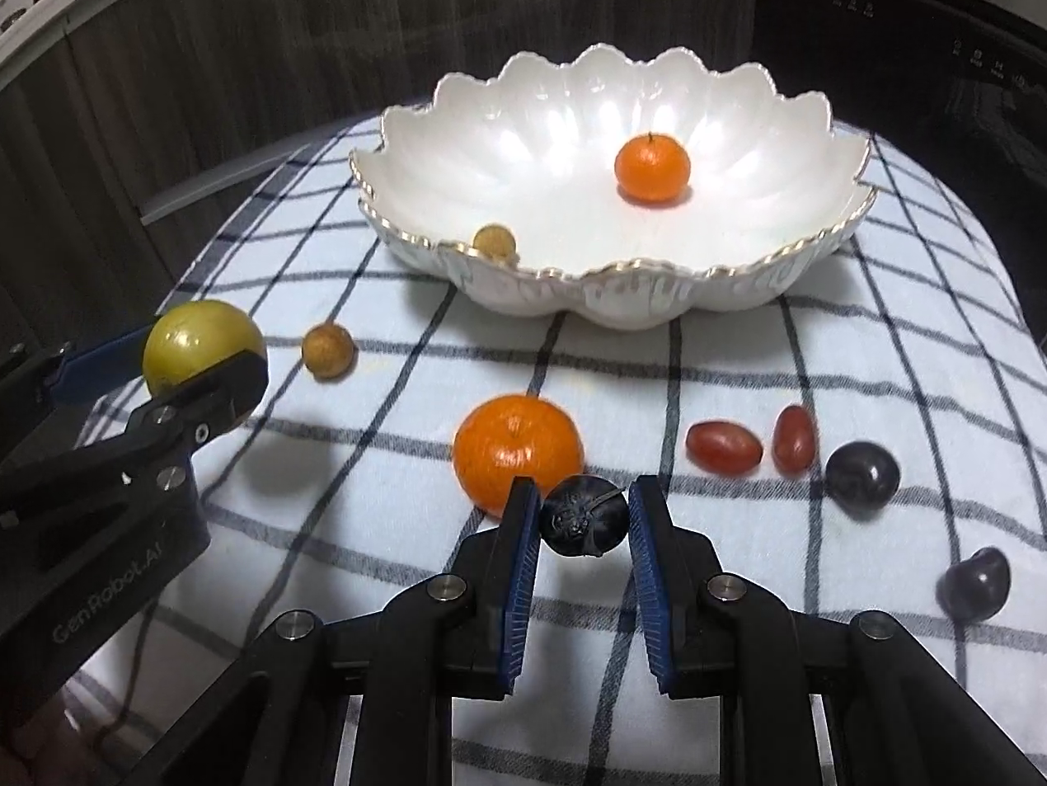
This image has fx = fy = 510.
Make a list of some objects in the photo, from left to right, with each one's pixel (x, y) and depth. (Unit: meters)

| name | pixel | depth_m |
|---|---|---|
| small brown longan | [328, 350] | 0.215 |
| small brown longan | [495, 242] | 0.252 |
| white scalloped bowl | [503, 188] | 0.323 |

